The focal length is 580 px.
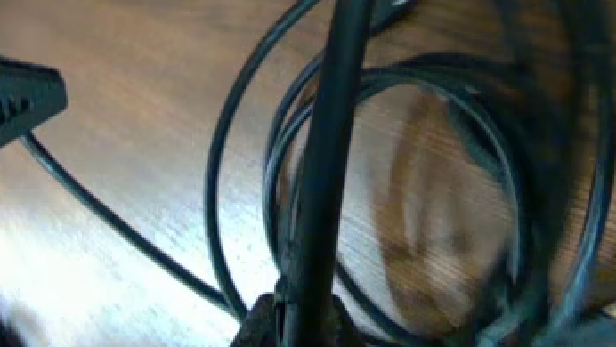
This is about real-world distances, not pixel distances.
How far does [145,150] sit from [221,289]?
0.425 feet

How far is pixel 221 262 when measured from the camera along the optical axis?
1.024 feet

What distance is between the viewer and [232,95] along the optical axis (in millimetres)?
327

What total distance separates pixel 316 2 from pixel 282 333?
0.24 m

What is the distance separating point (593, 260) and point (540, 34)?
82mm

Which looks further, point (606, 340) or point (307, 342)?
point (606, 340)

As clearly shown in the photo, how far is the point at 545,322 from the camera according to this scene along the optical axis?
195 millimetres

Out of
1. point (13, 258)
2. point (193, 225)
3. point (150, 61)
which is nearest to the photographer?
point (193, 225)

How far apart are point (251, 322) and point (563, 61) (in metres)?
0.17

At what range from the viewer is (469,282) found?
225 millimetres

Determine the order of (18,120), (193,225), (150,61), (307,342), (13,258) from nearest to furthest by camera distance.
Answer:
(307,342) → (18,120) → (193,225) → (150,61) → (13,258)

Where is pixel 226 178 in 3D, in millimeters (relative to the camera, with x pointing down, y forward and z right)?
(2, 331, -46)

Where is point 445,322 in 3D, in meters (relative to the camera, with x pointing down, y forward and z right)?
(0.058, 0.231, 0.054)

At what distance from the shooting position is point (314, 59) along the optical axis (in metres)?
0.29

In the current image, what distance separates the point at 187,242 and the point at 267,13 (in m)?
0.14

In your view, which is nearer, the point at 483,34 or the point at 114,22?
the point at 483,34

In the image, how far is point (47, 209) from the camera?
495 mm

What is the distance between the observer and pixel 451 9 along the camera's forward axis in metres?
0.24

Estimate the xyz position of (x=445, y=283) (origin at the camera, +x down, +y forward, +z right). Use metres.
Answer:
(0.043, 0.232, 0.054)

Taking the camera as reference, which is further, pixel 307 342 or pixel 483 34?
pixel 483 34

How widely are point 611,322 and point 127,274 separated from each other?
0.30m

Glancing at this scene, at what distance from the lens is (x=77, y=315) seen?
1.441ft

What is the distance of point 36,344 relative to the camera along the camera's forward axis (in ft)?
1.60
